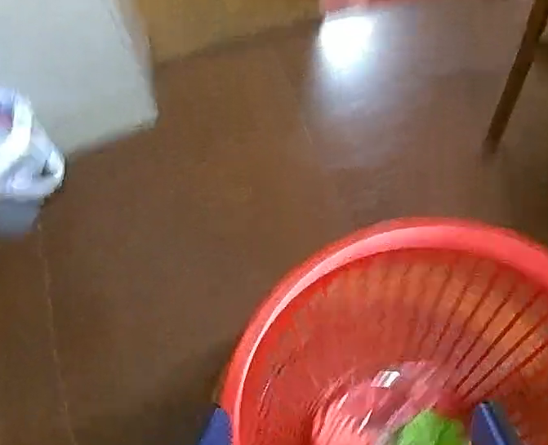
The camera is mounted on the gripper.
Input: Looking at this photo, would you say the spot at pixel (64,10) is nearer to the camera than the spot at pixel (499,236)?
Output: No
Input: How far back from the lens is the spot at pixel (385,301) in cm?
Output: Measured from the camera, the spot at pixel (385,301) is 29.3 centimetres away.
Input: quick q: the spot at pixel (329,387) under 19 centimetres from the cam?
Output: No
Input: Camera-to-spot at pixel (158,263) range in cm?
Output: From the viewpoint of this photo, the spot at pixel (158,263) is 90.3 centimetres away.
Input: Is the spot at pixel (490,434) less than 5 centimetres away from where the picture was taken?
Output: No
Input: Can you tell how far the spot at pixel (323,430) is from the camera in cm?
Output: Measured from the camera, the spot at pixel (323,430) is 33.5 centimetres away.
